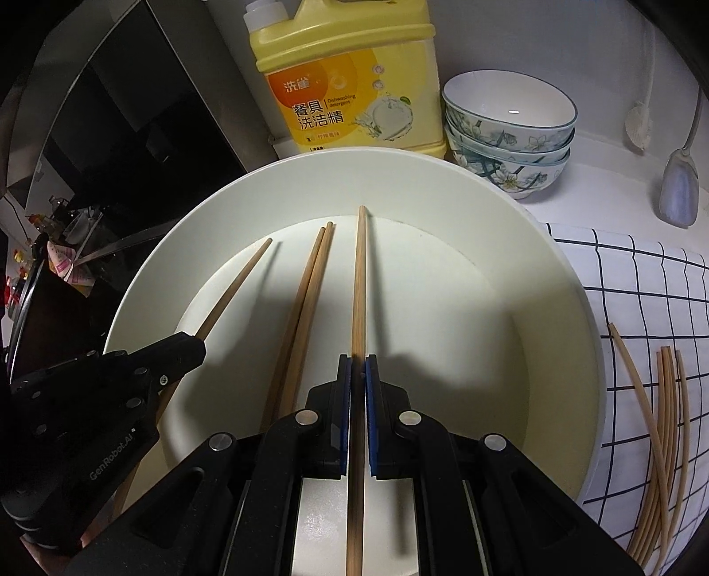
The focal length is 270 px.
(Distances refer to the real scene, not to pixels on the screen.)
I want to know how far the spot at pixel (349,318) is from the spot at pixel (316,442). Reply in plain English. Measured point to point, the spot at pixel (349,318) and the spot at pixel (316,442) are 0.103 meters apart.
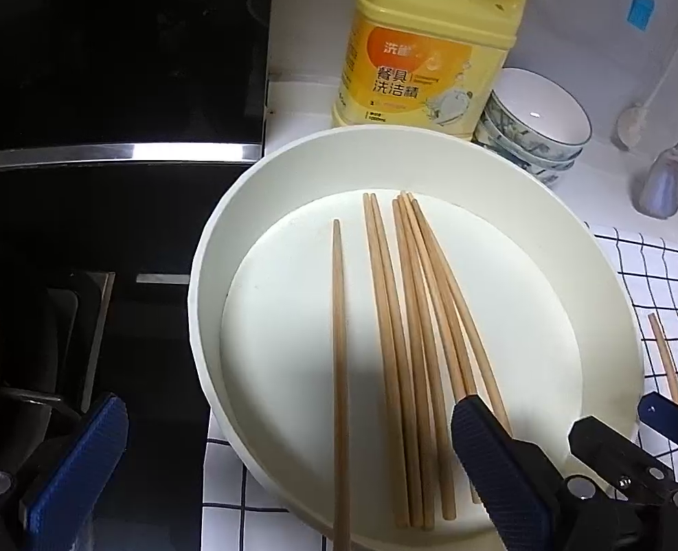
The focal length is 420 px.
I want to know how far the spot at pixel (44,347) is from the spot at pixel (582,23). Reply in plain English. Measured point to point, the spot at pixel (44,347) and the spot at pixel (582,23) are 0.563 meters apart.
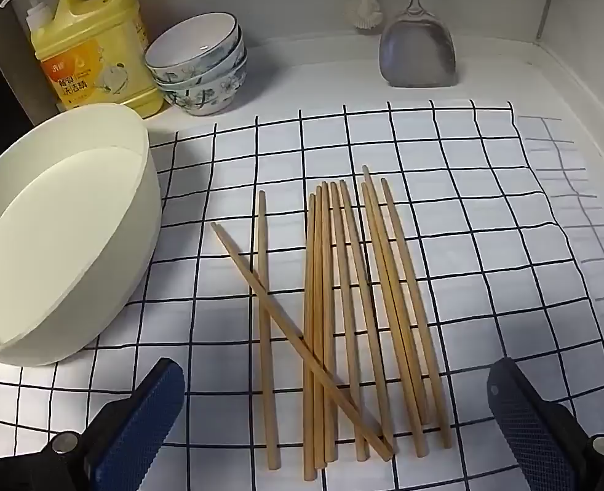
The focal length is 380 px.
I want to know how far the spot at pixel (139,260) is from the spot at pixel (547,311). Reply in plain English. Measured point to point, the spot at pixel (139,260) and the spot at pixel (547,311) are 0.337 meters apart.
